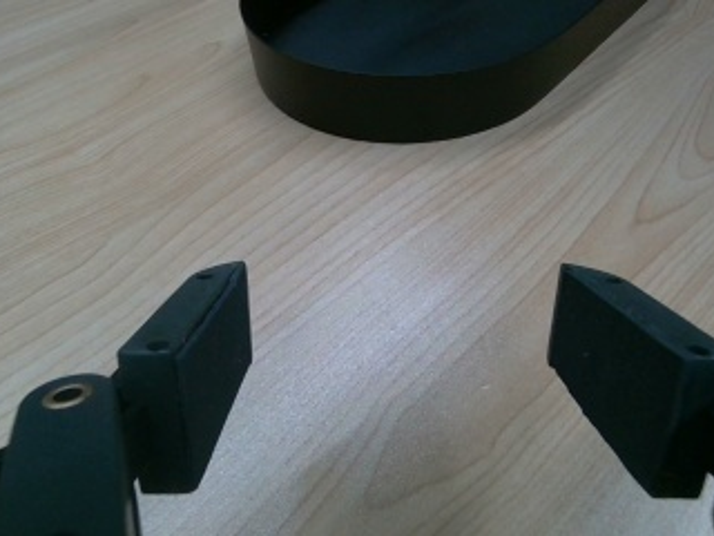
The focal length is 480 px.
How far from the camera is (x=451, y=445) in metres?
0.124

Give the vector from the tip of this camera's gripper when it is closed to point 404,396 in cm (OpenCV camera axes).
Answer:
(0.3, 2.9, 2.0)

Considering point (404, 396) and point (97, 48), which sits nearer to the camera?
point (404, 396)

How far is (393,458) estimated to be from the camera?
123 mm

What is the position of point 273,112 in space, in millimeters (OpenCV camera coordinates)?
(-38, -70, 216)

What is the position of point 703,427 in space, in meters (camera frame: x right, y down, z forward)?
(0.049, 0.022, 0.068)

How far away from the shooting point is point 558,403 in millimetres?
128

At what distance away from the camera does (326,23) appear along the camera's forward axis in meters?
0.255

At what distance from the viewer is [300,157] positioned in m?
0.197

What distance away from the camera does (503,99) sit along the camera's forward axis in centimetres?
19.2

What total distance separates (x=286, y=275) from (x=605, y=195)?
116mm

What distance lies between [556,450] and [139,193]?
0.170 metres

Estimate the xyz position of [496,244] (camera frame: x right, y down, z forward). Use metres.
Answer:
(0.047, -0.008, 0.162)

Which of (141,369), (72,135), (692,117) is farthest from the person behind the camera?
(72,135)

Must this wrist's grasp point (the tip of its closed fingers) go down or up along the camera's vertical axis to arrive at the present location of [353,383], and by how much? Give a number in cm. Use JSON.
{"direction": "down", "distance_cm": 2.6}

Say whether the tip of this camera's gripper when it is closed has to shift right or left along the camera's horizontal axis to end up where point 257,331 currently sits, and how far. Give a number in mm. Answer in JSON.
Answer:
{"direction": "left", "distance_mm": 40}

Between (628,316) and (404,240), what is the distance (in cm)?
9.5

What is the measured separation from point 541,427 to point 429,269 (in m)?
0.058

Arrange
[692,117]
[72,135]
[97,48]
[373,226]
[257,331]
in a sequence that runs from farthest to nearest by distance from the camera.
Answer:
[97,48] > [72,135] > [692,117] > [373,226] > [257,331]

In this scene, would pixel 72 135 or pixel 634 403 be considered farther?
pixel 72 135

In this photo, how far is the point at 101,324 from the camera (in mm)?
153

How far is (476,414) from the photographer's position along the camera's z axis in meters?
0.128

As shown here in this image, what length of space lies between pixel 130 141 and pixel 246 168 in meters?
0.059

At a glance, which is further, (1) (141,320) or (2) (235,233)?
(2) (235,233)

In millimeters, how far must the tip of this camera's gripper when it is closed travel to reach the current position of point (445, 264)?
51

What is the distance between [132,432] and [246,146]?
15.6cm

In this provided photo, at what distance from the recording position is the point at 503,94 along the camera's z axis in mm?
191
